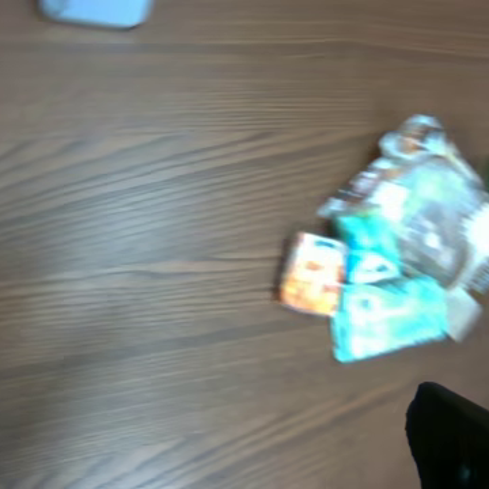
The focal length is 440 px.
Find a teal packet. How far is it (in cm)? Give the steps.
Location: (391, 317)
Endpoints: (332, 325), (446, 312)
Size in the image = sqrt((446 - 332)^2 + (325 - 312)^2) = 115 px
True size ≈ 12.1 cm
Distance from the camera = focal length * true size / size in the image = 440 * 12.1 / 115 = 46.3 cm
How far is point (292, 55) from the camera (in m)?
0.475
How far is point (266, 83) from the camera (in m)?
0.462
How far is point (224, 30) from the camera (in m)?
0.454
